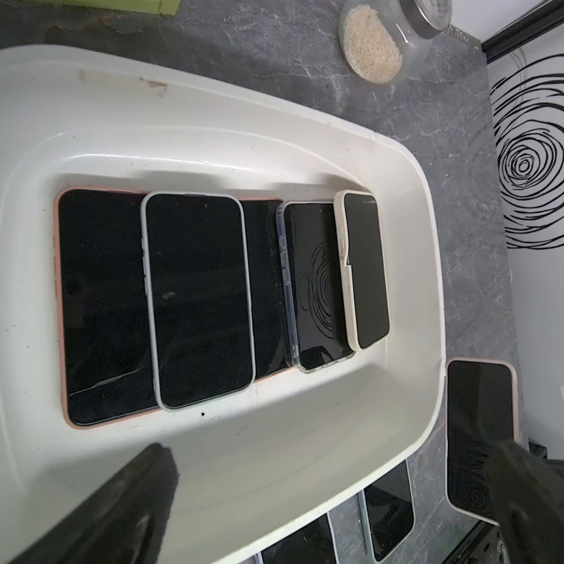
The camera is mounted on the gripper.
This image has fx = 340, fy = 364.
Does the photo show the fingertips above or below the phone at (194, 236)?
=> Below.
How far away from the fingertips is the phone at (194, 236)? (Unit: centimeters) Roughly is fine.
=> 20 cm.
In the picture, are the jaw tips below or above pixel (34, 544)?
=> Above.
